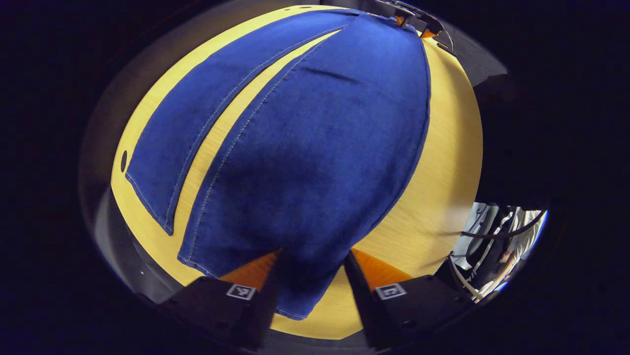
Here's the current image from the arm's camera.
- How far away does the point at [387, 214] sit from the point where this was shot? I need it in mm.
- 132 millimeters.
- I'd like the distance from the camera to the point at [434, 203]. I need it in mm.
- 134 millimeters.
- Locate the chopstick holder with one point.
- Not in frame.
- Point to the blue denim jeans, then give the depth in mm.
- [315, 148], 133 millimeters
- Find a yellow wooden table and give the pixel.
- [443, 172]
